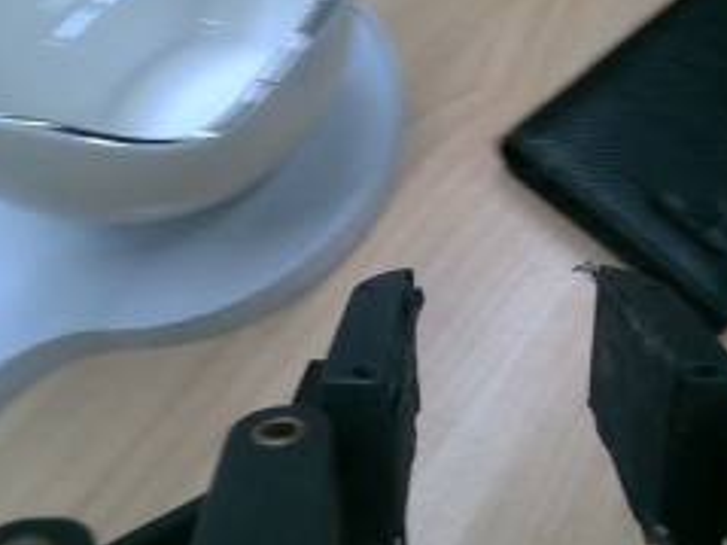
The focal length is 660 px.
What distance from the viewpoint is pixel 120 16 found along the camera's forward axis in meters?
0.248

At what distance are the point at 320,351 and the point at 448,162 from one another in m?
0.081

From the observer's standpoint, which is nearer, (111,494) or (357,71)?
(111,494)

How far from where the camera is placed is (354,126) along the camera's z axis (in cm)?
23.3

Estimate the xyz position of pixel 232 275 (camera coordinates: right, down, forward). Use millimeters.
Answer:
(-41, 1, 217)

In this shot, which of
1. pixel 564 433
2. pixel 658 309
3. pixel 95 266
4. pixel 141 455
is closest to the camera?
pixel 658 309

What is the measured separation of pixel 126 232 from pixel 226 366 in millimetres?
58

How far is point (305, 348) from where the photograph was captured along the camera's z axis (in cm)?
21.3

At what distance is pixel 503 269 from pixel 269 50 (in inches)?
4.76

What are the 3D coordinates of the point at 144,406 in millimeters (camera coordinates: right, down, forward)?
(-68, 42, 215)

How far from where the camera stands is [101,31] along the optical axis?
0.809 feet

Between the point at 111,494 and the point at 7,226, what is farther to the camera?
the point at 7,226

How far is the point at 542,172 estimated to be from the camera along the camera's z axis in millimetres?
210

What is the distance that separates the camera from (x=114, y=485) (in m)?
0.205

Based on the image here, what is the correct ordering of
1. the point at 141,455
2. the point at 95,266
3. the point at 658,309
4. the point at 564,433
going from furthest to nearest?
the point at 95,266, the point at 141,455, the point at 564,433, the point at 658,309

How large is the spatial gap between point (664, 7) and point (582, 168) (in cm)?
8.1

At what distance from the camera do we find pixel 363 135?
231mm

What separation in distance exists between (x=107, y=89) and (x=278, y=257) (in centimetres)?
9.6

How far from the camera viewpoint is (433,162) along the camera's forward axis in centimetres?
23.7

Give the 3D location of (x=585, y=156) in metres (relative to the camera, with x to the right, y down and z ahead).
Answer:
(0.072, -0.038, 0.209)

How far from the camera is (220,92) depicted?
0.822 feet

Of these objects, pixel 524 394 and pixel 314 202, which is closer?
pixel 524 394

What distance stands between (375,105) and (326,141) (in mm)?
22
